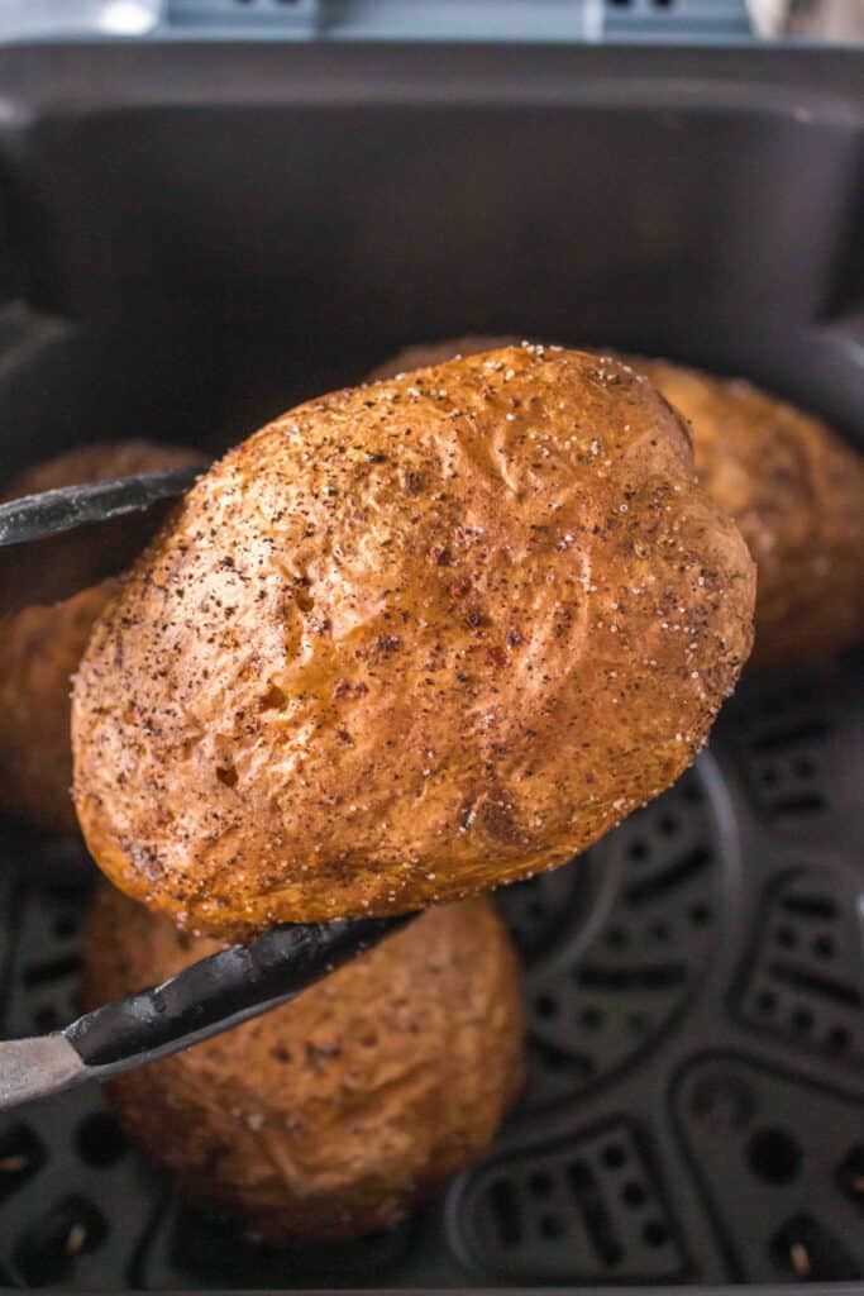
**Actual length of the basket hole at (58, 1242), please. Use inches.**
0.7

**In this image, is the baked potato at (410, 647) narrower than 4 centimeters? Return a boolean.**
False

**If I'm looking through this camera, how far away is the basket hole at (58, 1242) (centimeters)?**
34.3

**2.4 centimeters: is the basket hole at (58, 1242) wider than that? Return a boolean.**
False

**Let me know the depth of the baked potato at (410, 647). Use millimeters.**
271

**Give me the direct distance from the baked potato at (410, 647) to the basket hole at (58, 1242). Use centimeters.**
14.6

